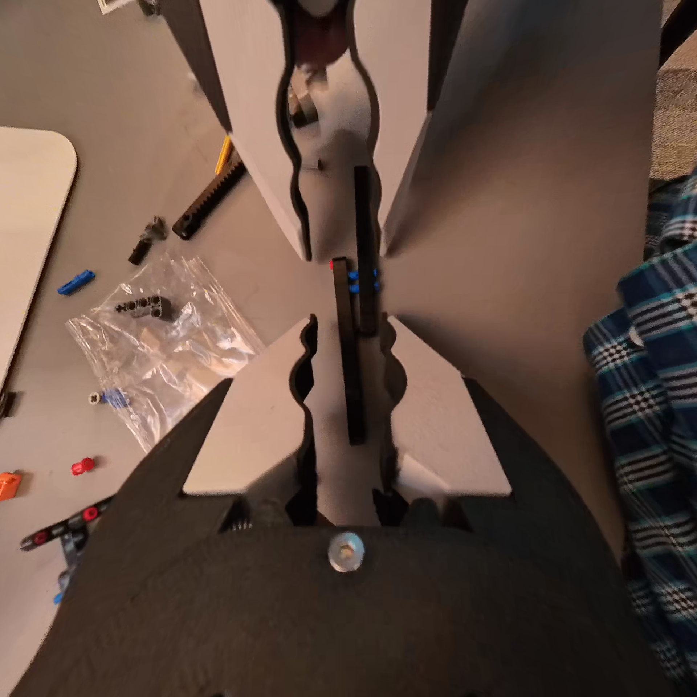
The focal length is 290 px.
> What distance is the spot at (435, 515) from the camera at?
roughly 5.7 centimeters
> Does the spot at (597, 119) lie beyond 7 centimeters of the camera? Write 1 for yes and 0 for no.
1
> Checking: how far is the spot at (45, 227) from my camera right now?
roughly 19.7 centimeters
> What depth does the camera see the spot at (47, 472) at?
roughly 17.5 centimeters
